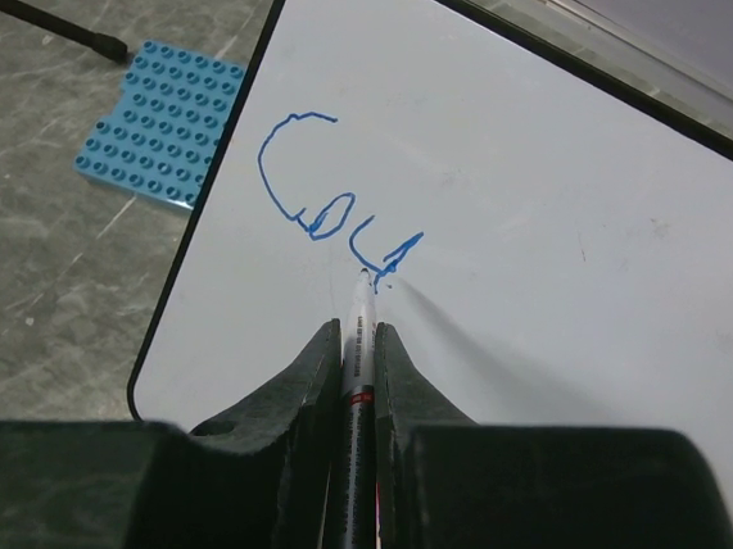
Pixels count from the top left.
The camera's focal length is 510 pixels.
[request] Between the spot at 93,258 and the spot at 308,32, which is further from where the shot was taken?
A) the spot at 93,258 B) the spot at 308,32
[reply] A)
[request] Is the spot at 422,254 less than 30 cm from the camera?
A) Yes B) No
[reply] A)
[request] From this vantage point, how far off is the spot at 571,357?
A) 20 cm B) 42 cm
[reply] A)
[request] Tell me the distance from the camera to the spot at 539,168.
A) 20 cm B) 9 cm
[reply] A)
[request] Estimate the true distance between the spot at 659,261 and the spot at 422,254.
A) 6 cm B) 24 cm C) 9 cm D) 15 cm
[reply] C)
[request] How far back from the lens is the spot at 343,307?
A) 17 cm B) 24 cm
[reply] B)
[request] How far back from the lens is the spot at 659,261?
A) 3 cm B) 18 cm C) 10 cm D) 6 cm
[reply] B)
